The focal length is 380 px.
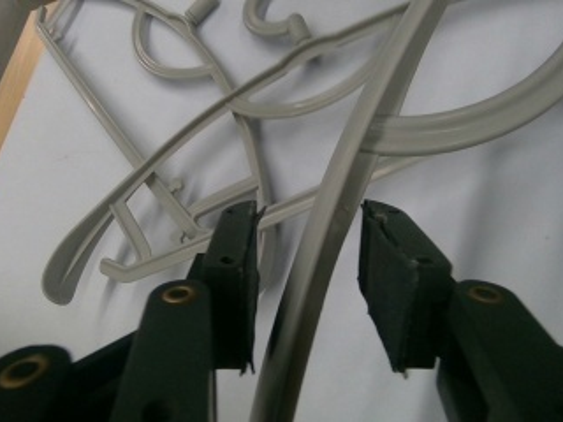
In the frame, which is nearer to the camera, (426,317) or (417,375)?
(426,317)

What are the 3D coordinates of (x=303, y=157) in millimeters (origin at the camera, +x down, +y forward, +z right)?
(-34, 242, 14)

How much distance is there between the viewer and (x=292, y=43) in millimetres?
267

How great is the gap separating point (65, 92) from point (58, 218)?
0.124 m

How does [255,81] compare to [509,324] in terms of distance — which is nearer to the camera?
[509,324]

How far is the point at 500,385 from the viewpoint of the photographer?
51mm

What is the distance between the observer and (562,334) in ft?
0.566

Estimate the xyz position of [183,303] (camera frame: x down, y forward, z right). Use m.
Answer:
(0.016, 0.068, -0.017)

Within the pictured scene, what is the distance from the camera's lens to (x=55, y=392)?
0.165 feet

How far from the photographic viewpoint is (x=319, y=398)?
0.668 ft

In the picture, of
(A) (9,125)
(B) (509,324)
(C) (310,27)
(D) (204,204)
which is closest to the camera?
(B) (509,324)

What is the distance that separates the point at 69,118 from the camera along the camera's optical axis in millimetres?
338

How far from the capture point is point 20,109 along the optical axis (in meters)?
0.368

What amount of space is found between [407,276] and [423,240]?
0.012 metres

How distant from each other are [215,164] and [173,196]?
0.037 metres

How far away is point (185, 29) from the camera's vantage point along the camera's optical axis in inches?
11.83

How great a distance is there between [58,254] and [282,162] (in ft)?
0.506
